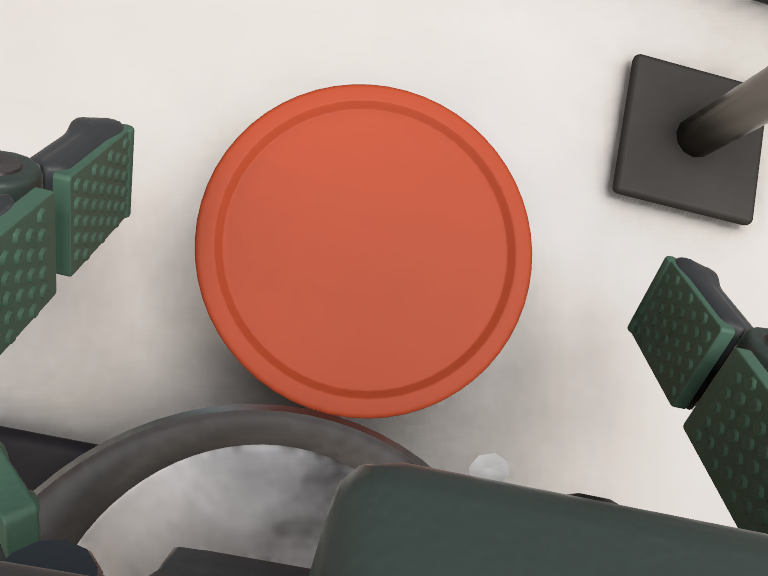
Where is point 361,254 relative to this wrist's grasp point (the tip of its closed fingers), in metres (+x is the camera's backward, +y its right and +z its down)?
(-0.003, -0.010, 0.005)

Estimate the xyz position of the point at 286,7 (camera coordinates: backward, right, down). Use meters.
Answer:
(-0.239, -0.036, -0.102)

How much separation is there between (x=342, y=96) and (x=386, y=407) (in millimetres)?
84

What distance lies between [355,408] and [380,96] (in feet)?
0.28

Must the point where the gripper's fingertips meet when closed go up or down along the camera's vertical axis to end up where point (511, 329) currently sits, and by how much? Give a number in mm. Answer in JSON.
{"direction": "down", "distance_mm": 25}

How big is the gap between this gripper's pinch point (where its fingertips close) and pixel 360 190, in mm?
17

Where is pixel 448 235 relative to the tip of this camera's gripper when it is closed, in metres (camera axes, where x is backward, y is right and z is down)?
(-0.007, 0.013, 0.000)

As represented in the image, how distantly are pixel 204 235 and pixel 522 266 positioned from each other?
0.278 feet

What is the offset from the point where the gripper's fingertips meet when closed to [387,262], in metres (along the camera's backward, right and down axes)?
(-0.003, -0.003, 0.007)

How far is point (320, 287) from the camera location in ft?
0.56

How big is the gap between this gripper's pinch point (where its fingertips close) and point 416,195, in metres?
0.01

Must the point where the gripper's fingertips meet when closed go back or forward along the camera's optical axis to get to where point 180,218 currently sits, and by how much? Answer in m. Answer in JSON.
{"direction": "forward", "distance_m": 0.053}

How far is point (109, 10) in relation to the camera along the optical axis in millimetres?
230

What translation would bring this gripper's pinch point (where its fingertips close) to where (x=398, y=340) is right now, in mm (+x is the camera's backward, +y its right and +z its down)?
(-1, 0, 28)

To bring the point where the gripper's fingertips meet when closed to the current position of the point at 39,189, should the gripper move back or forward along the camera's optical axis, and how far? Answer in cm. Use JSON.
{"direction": "back", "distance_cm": 4.9}

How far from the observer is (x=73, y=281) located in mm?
217

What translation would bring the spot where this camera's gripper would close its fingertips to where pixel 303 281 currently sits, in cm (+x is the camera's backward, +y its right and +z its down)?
(0.0, -2.5, 1.2)

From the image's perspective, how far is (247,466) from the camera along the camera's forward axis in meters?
0.20

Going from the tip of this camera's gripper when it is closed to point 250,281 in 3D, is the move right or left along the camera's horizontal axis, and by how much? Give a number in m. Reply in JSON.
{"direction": "left", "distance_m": 0.039}

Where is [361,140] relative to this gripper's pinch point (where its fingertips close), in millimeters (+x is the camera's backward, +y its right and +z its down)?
(-7, -10, -26)
